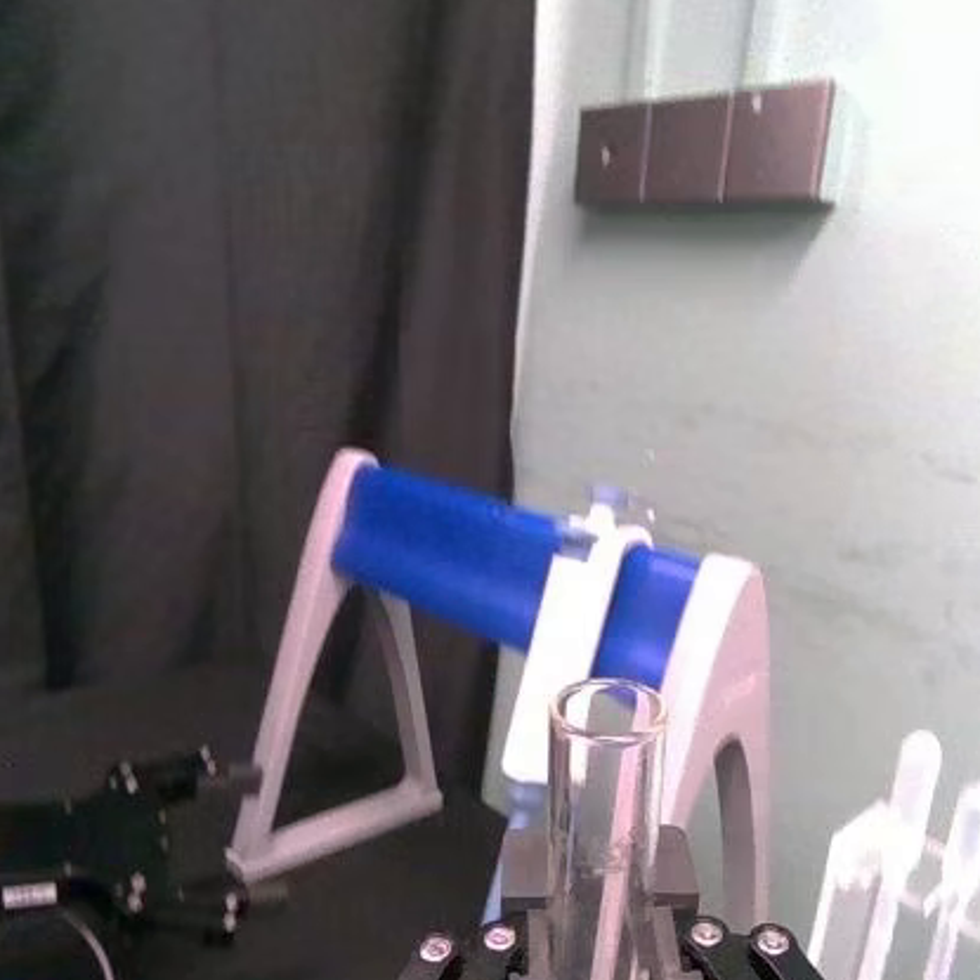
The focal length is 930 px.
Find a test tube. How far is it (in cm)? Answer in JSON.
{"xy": [605, 721], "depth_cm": 13.9}
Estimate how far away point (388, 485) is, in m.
0.55
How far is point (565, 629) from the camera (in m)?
0.41
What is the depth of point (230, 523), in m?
0.90
